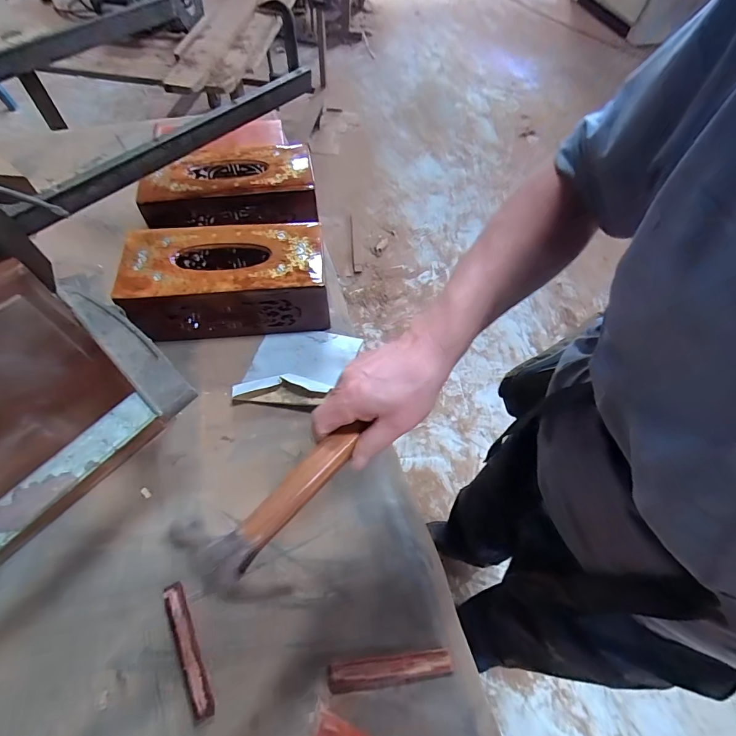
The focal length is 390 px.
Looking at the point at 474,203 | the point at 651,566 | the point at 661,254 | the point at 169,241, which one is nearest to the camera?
the point at 661,254

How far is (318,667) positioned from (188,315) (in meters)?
0.43

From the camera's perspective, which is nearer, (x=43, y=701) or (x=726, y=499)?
(x=726, y=499)

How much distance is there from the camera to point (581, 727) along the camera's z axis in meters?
0.97

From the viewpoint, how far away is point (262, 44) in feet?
3.82

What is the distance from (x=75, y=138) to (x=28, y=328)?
0.73m

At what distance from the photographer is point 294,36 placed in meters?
2.22

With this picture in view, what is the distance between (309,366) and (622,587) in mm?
400

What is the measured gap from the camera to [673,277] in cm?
21.2

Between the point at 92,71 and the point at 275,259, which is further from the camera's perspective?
the point at 92,71

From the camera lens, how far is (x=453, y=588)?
1.11 metres

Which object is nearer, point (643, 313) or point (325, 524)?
point (643, 313)

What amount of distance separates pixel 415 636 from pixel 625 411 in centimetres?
30.0

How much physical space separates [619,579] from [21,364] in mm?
499

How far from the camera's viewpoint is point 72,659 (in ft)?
1.22

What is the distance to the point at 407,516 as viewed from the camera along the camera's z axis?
44.5cm

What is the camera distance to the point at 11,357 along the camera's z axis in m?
0.30

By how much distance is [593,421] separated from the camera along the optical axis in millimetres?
322

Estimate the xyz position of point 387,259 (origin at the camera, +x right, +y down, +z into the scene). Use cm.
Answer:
(8.8, -49.1, 175.7)

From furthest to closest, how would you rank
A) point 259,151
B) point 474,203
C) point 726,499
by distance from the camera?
point 474,203, point 259,151, point 726,499

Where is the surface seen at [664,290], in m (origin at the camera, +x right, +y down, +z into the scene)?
(0.166, -0.043, 0.217)

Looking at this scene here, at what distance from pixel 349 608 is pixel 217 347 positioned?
37.3cm

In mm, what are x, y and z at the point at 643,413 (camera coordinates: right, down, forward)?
(169, 28, 239)
